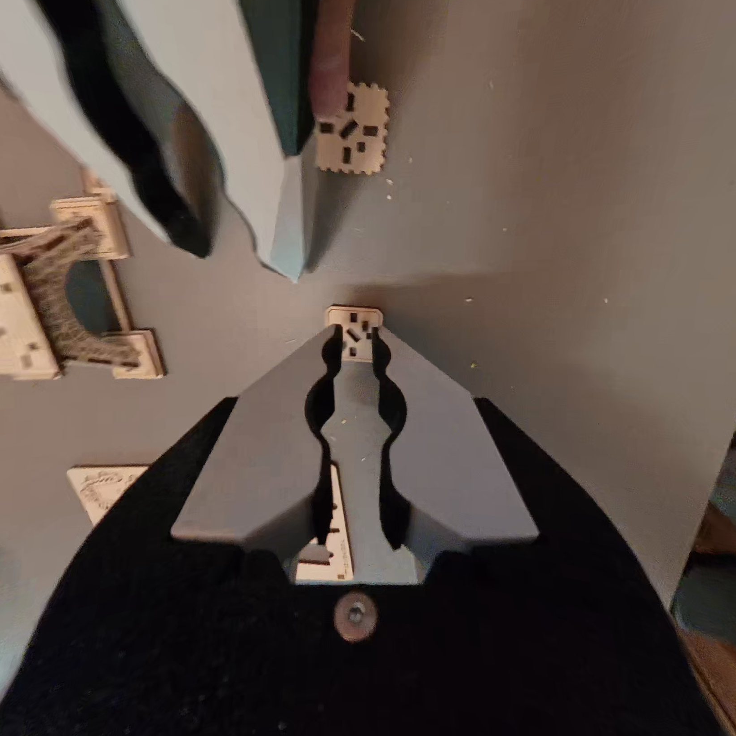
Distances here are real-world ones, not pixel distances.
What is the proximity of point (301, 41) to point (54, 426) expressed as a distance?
0.776 feet

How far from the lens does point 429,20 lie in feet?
0.40

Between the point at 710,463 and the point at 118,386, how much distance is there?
299 mm

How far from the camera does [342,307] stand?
0.523 feet

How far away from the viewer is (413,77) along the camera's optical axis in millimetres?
127

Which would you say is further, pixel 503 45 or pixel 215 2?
pixel 503 45

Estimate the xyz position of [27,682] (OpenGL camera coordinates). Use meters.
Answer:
(-0.044, -0.041, -0.046)

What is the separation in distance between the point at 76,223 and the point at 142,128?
0.209ft

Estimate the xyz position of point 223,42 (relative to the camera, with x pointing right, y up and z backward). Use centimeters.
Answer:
(-2.7, 6.1, -6.8)

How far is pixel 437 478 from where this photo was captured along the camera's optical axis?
0.246ft

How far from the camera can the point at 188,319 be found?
0.17 metres

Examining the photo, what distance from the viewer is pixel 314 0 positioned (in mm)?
64

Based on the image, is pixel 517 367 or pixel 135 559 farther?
pixel 517 367

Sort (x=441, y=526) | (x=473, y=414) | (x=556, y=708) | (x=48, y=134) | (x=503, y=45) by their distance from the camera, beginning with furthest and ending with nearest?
1. (x=48, y=134)
2. (x=503, y=45)
3. (x=473, y=414)
4. (x=441, y=526)
5. (x=556, y=708)

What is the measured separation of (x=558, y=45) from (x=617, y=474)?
0.18 m

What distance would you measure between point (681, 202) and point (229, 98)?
6.15 inches

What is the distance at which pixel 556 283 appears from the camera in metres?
0.15

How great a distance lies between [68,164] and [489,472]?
0.646ft

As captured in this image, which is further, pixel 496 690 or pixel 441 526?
pixel 441 526

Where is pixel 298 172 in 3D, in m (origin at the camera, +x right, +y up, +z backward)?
(-0.018, 0.049, -0.091)

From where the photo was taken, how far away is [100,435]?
20.4cm

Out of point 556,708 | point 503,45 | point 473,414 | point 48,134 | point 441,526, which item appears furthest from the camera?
point 48,134

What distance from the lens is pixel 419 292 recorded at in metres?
0.16
